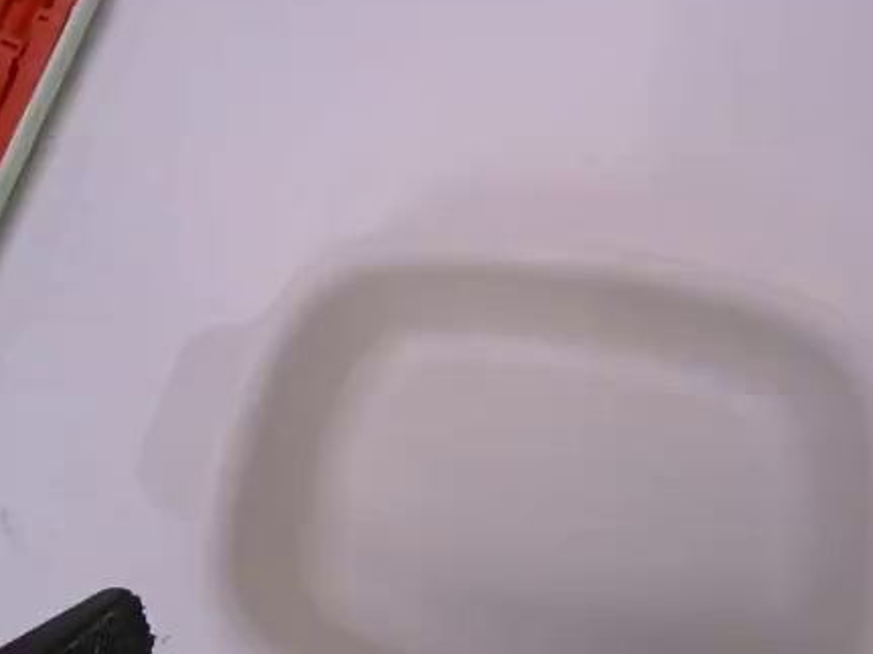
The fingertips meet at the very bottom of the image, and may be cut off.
forward distance from the jaw tips along the gripper's pointing direction to the white dish near [560, 296] ... 168 mm
lateral correction for the white dish near [560, 296] ... 11 mm right
